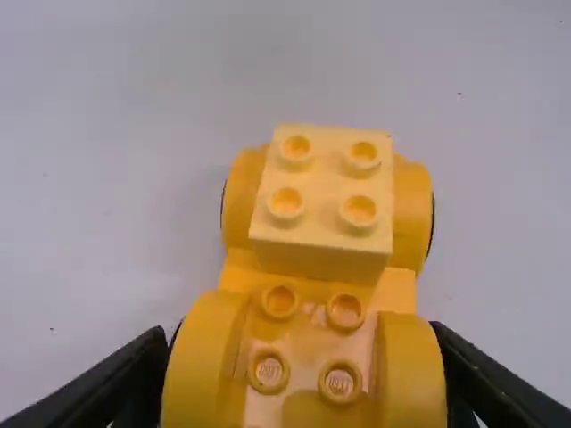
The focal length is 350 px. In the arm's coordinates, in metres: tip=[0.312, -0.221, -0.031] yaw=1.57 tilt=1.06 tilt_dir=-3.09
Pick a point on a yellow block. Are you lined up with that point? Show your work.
Yellow block: pixel (322, 223)
Where the gripper would land if it went straight down: (294, 343)
Offset right in the picture ~ 0.009 m
Offset up in the picture ~ 0.019 m
Picture right, in the arm's axes = (cos(yaw), sin(yaw)) = (cos(1.57), sin(1.57)) = (0.001, 1.000)
Picture up, in the arm's axes = (-sin(yaw), cos(yaw)) = (-1.000, 0.001)
Move = offset right * picture right + offset up * picture up = 0.009 * (0.001, 1.000) + 0.019 * (-1.000, 0.001) = (-0.019, 0.009) m
Target = tip + move = (0.312, -0.221) + (-0.019, 0.009) = (0.293, -0.212) m
Distance to move = sqrt((-0.019)**2 + 0.009**2) = 0.021 m
Lined up (within 0.02 m)? 0.021 >= 0.02, so no
